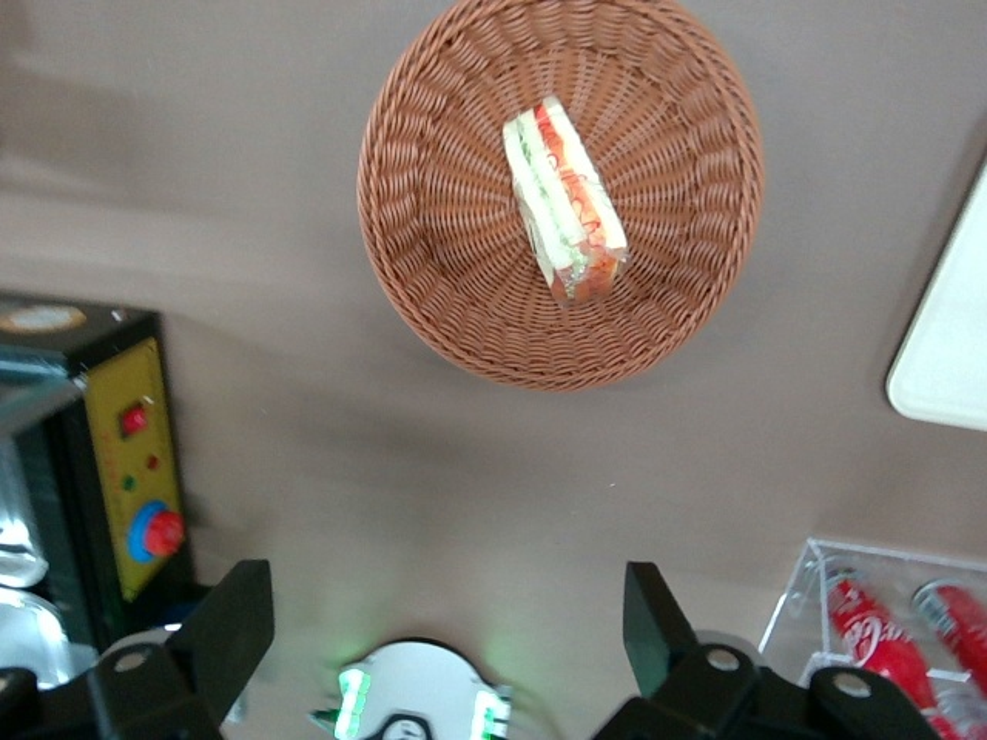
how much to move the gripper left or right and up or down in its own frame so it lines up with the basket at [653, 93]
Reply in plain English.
Aligning the claw with the basket at [653, 93] in the end effector's frame takes 12.9 cm to the right and 21.4 cm up.
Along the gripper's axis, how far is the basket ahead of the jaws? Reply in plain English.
The fingertips would draw even with the basket after a forward move of 31.7 cm.
